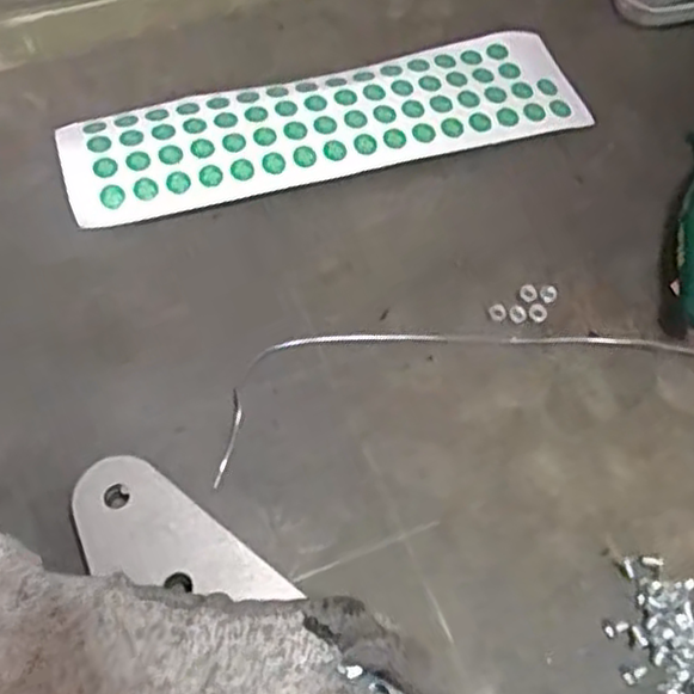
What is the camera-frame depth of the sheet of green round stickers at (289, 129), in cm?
35.6
